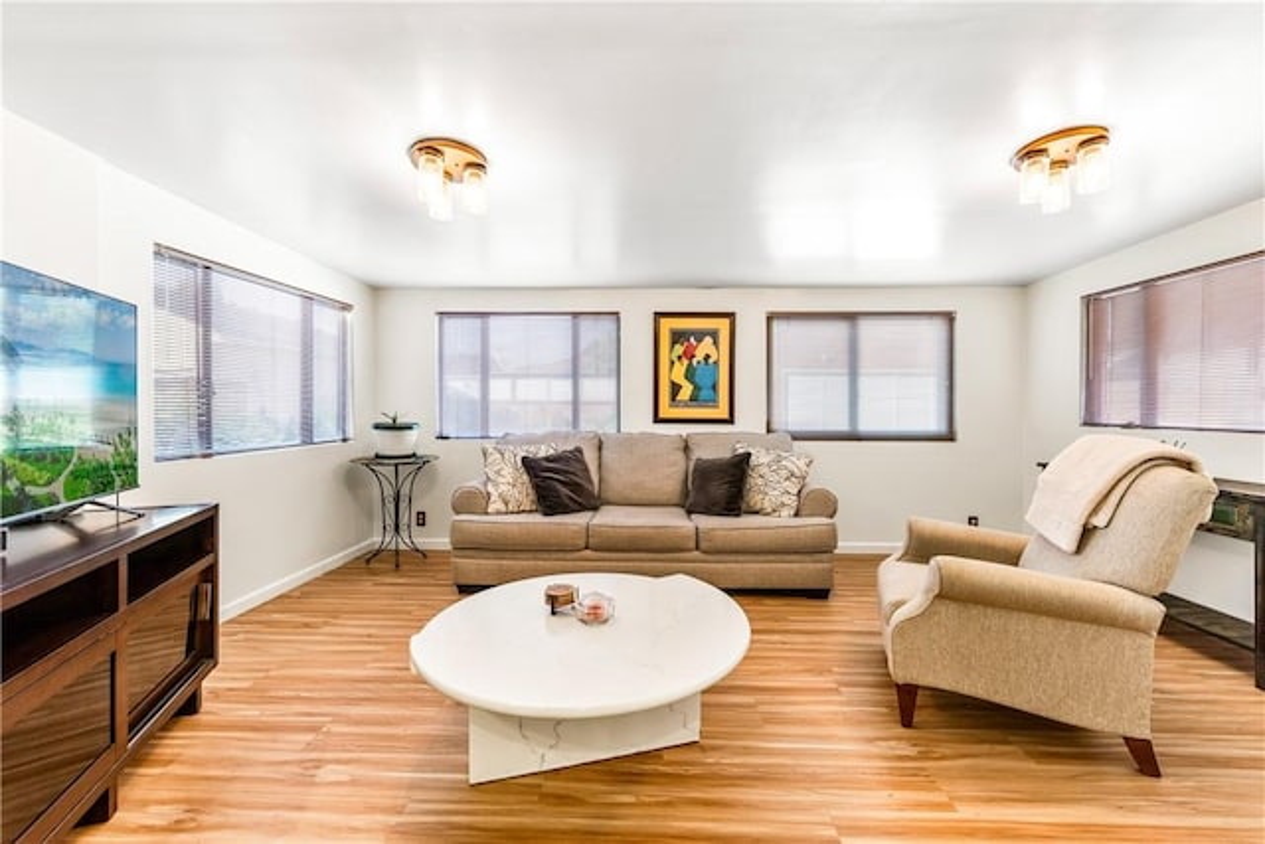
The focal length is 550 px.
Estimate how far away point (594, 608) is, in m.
1.950
